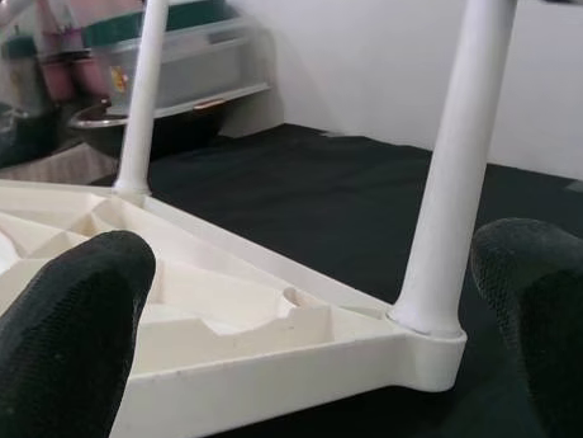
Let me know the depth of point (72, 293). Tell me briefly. Roughly 0.073 m.
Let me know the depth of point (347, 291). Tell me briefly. Roughly 0.385 m.
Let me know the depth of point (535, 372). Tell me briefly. Roughly 0.084 m.
